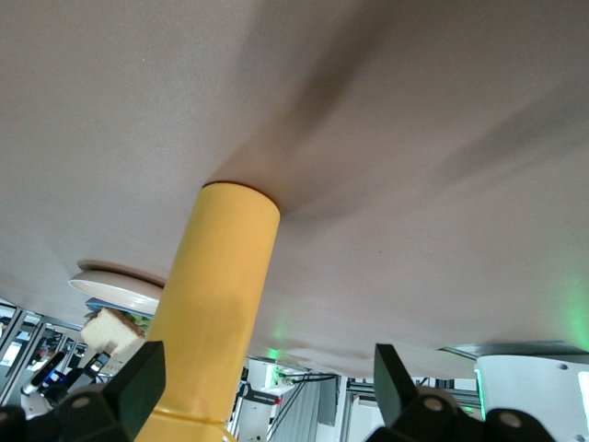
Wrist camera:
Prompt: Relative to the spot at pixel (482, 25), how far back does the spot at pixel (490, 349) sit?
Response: 39.6 cm

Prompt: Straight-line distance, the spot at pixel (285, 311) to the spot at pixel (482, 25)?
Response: 49.5 cm

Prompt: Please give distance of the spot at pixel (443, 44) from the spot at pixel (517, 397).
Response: 49.0 cm

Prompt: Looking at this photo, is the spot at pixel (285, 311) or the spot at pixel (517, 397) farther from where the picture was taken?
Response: the spot at pixel (285, 311)

